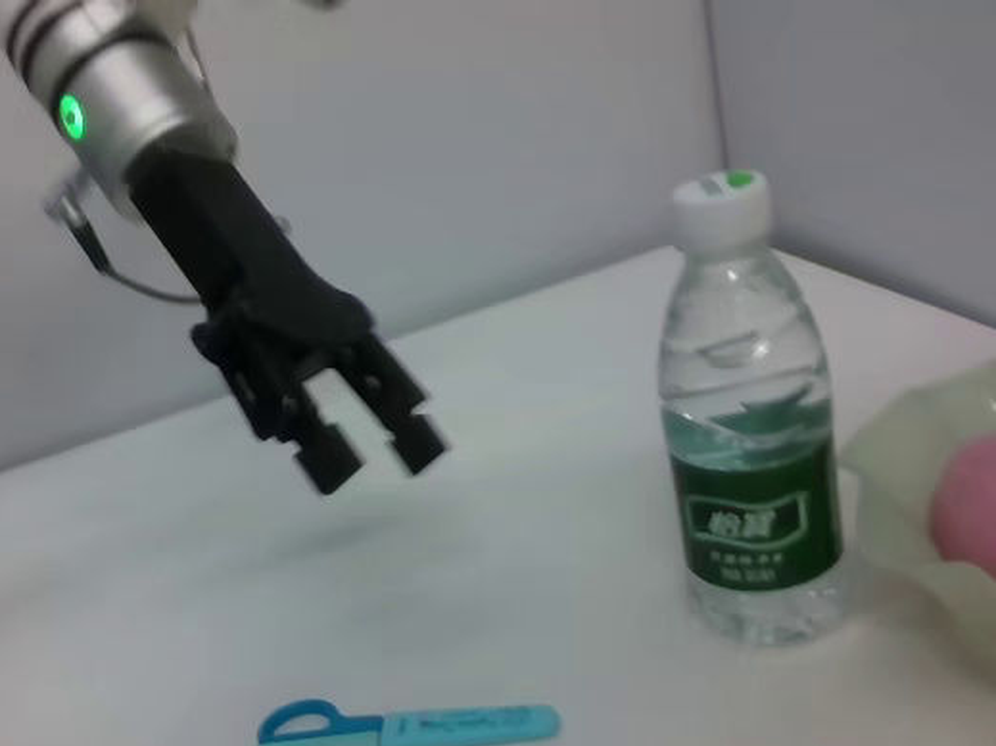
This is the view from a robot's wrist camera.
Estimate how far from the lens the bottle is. It's 15.6 in away.
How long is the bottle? My estimate is 7.0 in.
